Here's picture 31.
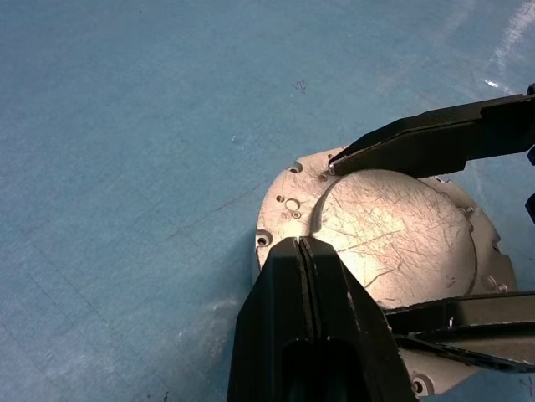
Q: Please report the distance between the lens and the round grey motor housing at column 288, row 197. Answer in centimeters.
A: 12.4
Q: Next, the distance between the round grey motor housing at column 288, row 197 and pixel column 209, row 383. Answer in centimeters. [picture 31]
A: 7.4
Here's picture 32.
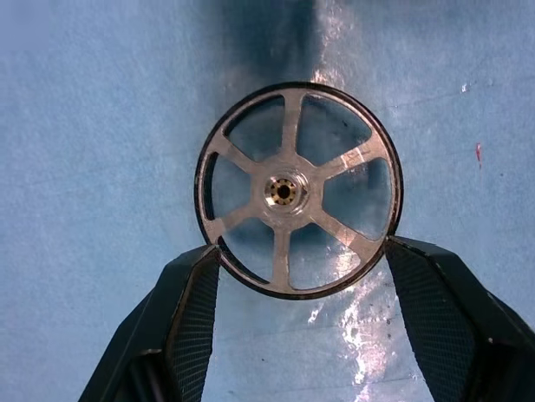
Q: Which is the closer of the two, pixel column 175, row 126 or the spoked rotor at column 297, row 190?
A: spoked rotor at column 297, row 190
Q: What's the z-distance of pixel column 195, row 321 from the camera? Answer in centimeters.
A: 7.7
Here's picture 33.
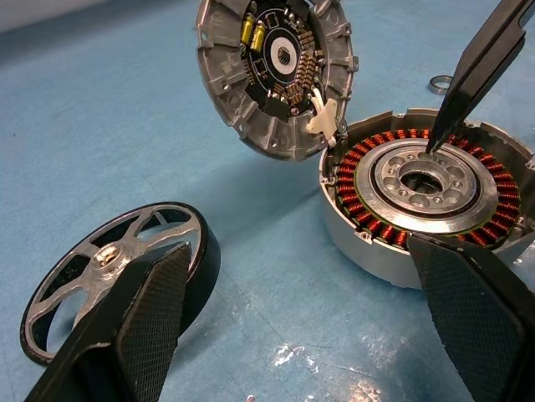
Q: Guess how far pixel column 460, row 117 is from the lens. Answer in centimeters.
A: 12.9
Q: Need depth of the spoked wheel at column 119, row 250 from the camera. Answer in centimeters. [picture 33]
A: 14.0
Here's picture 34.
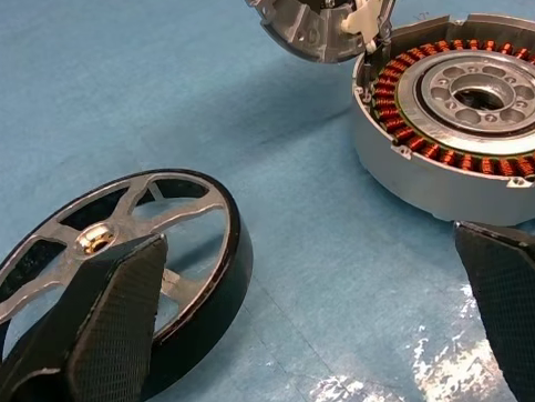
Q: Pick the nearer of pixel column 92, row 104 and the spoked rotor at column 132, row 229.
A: spoked rotor at column 132, row 229
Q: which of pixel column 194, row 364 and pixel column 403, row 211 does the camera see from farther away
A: pixel column 403, row 211
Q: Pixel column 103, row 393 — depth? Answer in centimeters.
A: 7.1
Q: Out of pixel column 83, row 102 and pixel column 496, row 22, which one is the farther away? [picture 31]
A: pixel column 496, row 22
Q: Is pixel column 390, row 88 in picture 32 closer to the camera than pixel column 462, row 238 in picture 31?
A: no
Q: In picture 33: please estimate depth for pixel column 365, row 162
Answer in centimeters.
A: 15.9
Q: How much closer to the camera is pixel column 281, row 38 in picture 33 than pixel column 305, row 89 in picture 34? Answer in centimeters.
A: 6.3
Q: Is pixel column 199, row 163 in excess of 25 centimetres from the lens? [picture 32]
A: no
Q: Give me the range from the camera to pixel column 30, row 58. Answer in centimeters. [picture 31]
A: 18.4
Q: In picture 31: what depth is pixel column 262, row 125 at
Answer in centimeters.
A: 18.5
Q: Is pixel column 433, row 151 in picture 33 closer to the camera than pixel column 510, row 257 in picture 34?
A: no
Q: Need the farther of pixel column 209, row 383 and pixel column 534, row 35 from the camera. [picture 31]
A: pixel column 534, row 35
